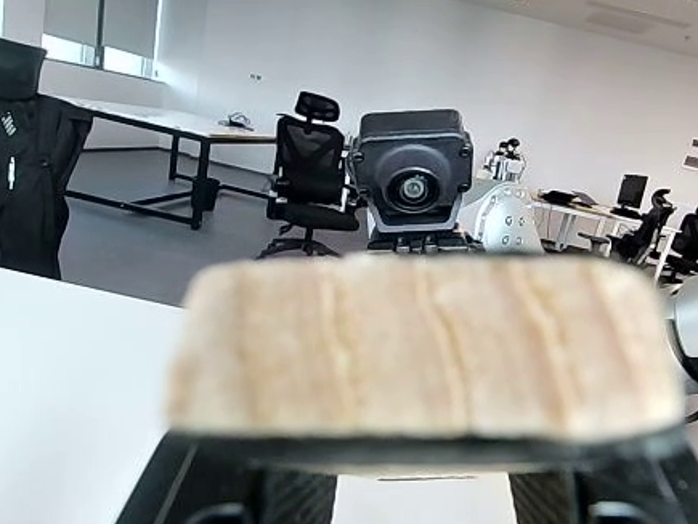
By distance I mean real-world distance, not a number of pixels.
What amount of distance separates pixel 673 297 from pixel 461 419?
1.202 feet

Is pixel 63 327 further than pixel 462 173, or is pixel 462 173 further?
pixel 63 327

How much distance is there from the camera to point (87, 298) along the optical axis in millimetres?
696

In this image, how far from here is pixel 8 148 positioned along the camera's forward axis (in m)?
1.259

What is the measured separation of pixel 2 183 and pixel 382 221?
136.9 cm

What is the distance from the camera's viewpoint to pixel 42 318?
0.631 m

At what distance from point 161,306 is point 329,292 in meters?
0.691

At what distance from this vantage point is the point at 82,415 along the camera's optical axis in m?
0.478

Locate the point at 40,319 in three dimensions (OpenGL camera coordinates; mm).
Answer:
(-360, -68, -626)

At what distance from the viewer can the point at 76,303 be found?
677 millimetres

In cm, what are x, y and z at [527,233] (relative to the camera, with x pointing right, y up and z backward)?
(10.4, 1.7, -27.3)

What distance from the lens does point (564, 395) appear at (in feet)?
0.177

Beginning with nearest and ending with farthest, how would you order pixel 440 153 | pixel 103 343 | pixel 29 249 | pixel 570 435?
pixel 570 435 → pixel 440 153 → pixel 103 343 → pixel 29 249

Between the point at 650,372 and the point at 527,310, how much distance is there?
1.7 centimetres

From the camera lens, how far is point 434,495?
1.454 ft

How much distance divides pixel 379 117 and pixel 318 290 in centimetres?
11.7

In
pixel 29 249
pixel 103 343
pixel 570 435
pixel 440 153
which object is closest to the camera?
pixel 570 435

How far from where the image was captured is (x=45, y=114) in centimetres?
129.8

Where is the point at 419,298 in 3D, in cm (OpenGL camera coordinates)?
(0.9, -0.5, -6.1)

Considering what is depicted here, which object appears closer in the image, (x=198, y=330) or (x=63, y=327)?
(x=198, y=330)

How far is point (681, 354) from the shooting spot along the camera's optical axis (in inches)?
12.54

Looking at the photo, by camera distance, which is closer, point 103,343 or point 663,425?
point 663,425

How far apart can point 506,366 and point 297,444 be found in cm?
2.6
